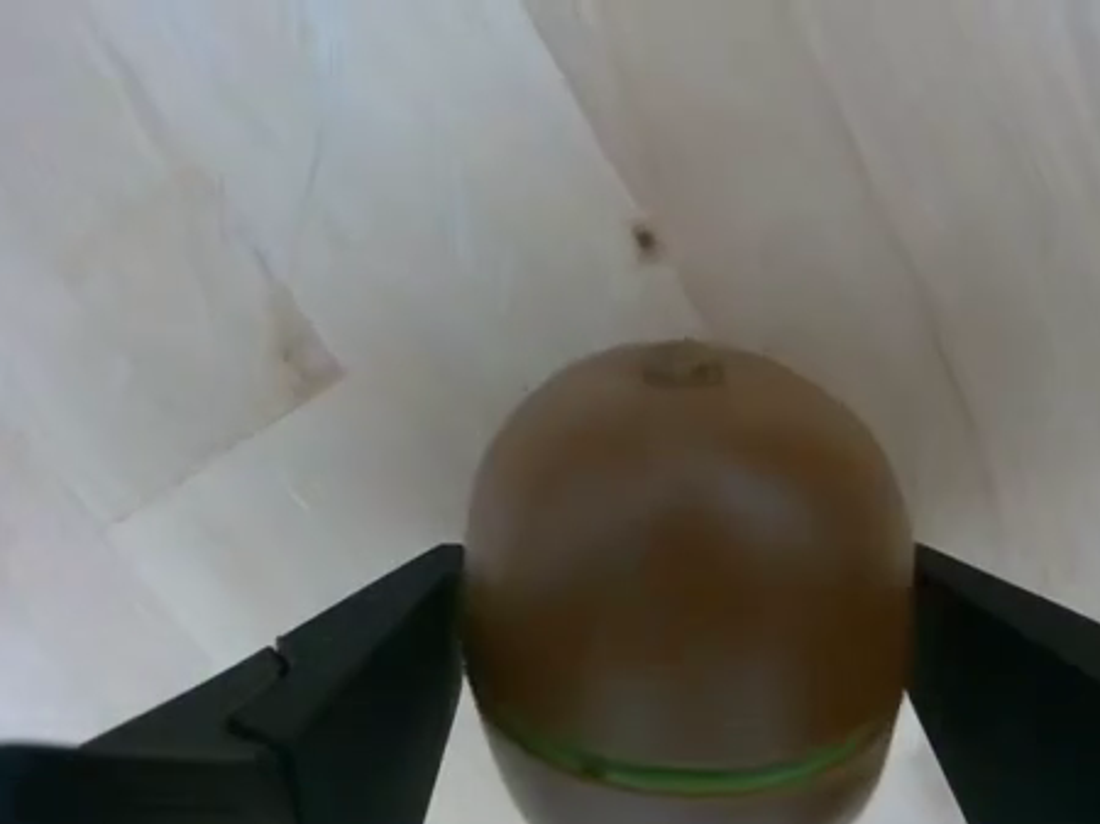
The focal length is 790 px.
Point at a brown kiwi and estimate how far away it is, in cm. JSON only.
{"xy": [683, 588], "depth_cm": 8.6}
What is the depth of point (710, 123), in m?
0.10
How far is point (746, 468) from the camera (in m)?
0.09
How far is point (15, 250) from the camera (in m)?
0.11
